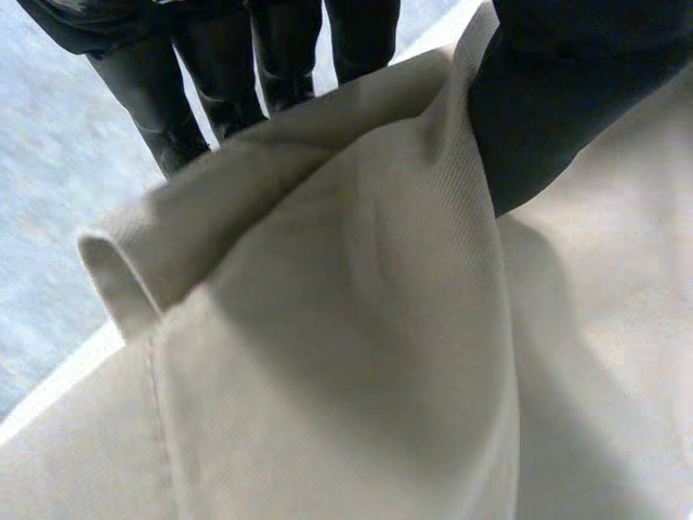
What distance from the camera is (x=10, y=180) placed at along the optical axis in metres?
0.523

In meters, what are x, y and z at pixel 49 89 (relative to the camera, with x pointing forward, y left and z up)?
(0.517, 0.366, 0.214)

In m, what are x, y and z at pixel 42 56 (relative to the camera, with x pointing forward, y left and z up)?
(0.506, 0.366, 0.248)

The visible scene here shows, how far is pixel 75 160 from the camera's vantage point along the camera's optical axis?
54.9 cm

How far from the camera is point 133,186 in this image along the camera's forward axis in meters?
0.590

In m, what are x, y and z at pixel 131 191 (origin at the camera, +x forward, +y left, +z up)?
(0.590, 0.301, 0.101)

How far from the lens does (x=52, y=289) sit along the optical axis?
578 mm

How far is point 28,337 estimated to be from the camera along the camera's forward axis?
0.579m

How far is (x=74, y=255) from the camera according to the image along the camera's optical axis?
57.8cm

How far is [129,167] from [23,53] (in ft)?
0.538

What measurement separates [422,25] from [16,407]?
86.6 cm

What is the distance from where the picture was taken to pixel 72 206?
0.561m

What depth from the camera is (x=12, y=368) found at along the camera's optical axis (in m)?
0.580

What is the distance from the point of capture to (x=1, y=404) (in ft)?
1.920
